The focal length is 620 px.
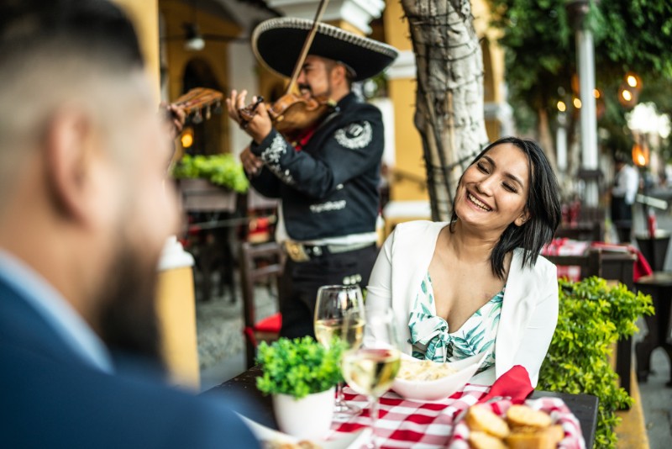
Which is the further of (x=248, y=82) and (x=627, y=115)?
(x=627, y=115)

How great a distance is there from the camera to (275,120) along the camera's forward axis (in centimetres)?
304

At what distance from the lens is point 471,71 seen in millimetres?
3023

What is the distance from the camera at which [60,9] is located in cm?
53

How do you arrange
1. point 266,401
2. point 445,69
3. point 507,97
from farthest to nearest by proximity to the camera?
point 507,97 > point 445,69 > point 266,401

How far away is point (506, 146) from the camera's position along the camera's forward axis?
223cm

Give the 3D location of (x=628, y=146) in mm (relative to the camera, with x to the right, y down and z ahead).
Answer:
(11773, -3125, 24766)

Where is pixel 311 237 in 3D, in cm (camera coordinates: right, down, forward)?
(-12, 6, 297)

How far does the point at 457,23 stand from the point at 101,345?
109 inches

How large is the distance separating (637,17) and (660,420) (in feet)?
22.2

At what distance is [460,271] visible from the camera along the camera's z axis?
7.29 ft

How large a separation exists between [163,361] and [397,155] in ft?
23.6

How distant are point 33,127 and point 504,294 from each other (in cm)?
180

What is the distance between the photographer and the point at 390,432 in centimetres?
135

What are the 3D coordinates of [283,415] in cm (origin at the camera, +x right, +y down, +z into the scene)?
(-11, 40, 128)

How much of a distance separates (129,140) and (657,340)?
177 inches

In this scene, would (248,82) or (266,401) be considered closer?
(266,401)

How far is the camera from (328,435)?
1.33 meters

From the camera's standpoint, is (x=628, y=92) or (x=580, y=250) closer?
(x=580, y=250)

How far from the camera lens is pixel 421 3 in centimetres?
293

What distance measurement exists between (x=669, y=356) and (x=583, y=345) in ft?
7.02

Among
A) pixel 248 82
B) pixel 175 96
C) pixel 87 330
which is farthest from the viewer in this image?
pixel 248 82

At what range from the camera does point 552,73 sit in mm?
11508
